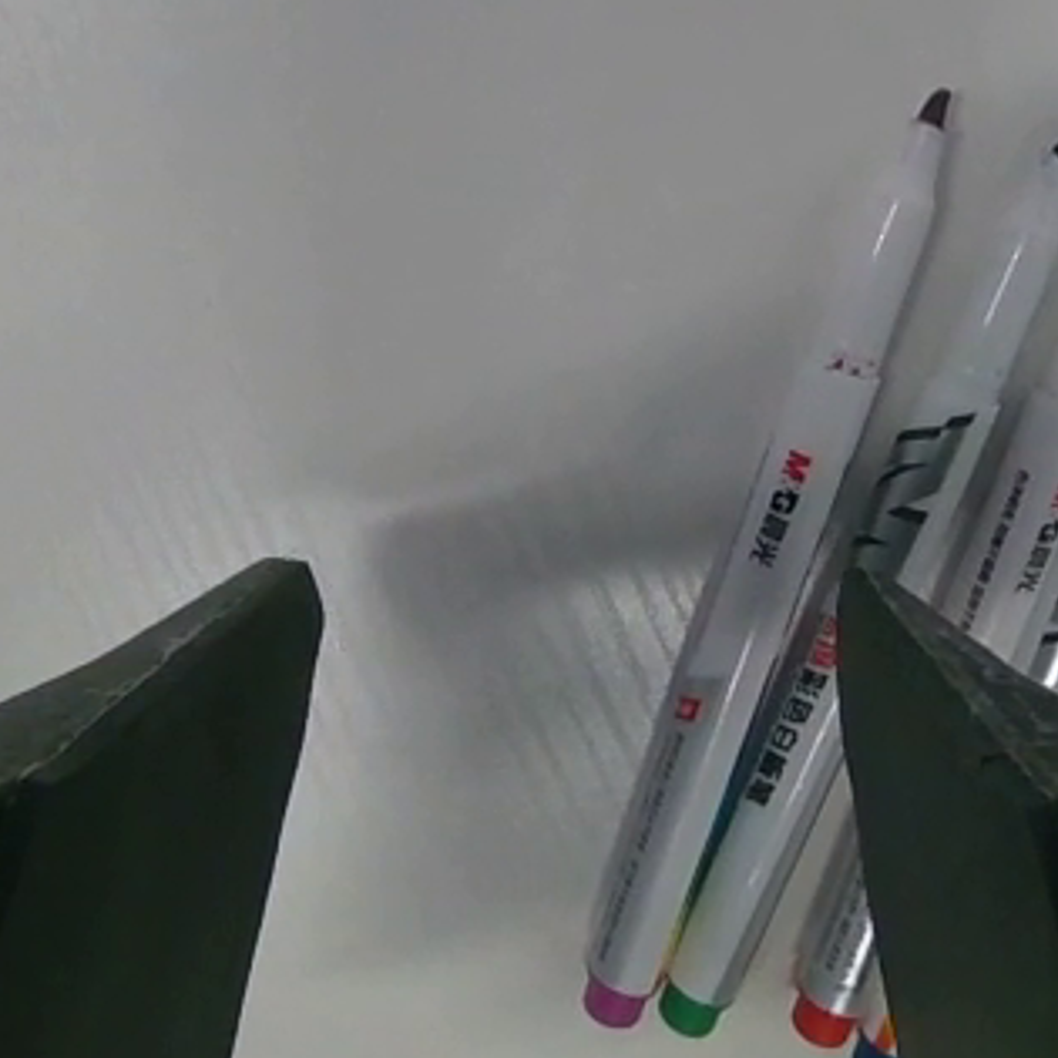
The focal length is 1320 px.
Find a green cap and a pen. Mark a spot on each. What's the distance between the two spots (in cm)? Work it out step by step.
Green cap: pixel (683, 1012), depth ≈ 18.6 cm
Pen: pixel (737, 633), depth ≈ 16.8 cm
Difference in the image plane ≈ 5.7 cm
Depth difference = 18.6 − 16.8 = 1.8 cm
Straight-line distance = √(difference in the image plane² + depth difference²) = √(5.7² + 1.8²) = 6.0 cm
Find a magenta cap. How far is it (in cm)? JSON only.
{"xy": [609, 1009], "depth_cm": 18.3}
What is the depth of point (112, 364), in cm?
15.7
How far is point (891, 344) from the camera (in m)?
0.159
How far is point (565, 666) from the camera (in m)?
0.172
